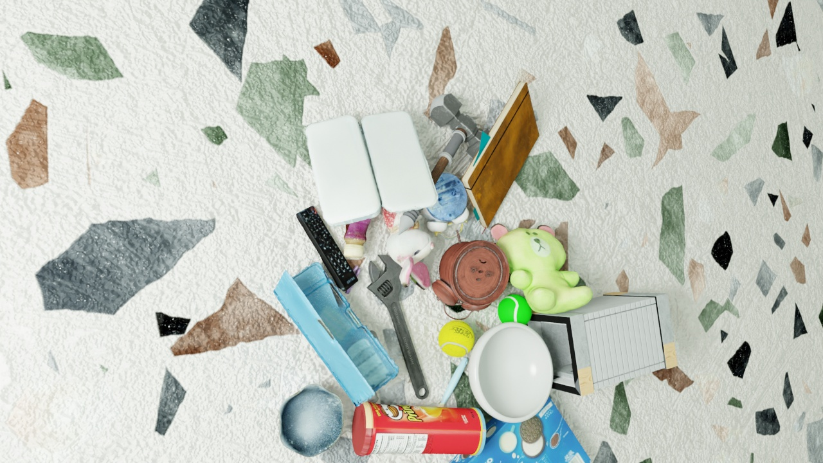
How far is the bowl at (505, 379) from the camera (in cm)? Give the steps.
Opposite edges: (510, 322), (510, 423)
Real size across the line of sight ≈ 18.4 cm
Apparent size = 423 - 322 = 101 px
Focal length ≈ 590 px
Depth = focal length · real size / apparent size = 590 · 18.4 / 101 = 107.5 cm
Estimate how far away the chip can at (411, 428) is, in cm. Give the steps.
Opposite edges: (352, 428), (486, 428)
Real size across the line of sight ≈ 22.7 cm
Apparent size = 486 - 352 = 134 px
Depth = focal length · real size / apparent size = 590 · 22.7 / 134 = 99.9 cm
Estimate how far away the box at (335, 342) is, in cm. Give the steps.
Opposite edges: (284, 272), (374, 395)
Real size across the line of sight ≈ 23.6 cm
Apparent size = √((374 - 284)² + (395 - 272)²) = 152 px
Depth = focal length · real size / apparent size = 590 · 23.6 / 152 = 91.6 cm
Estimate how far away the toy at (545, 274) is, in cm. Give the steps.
Opposite edges: (500, 224), (558, 313)
Real size across the line of sight ≈ 19.9 cm
Apparent size = √((558 - 500)² + (313 - 224)²) = 106 px
Depth = focal length · real size / apparent size = 590 · 19.9 / 106 = 110.8 cm
